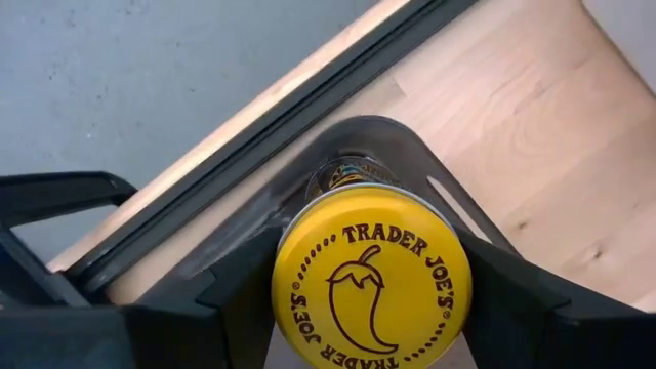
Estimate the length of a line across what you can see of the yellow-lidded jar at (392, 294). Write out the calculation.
True size ≈ 4.7 cm
Edges: (281, 236), (460, 331)
Size in pixels = √((460 − 281)² + (331 − 236)²) = 203 px
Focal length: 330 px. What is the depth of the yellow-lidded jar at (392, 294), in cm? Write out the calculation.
Depth = focal length × true size ÷ size in pixels = 330 × 4.7 ÷ 203 = 7.6 cm
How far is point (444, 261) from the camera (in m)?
0.074
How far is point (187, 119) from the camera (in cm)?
100.3
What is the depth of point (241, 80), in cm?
98.8
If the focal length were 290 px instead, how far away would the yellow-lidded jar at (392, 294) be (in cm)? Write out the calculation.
Depth = focal length × true size ÷ size in pixels = 290 × 4.7 ÷ 203 = 6.7 cm
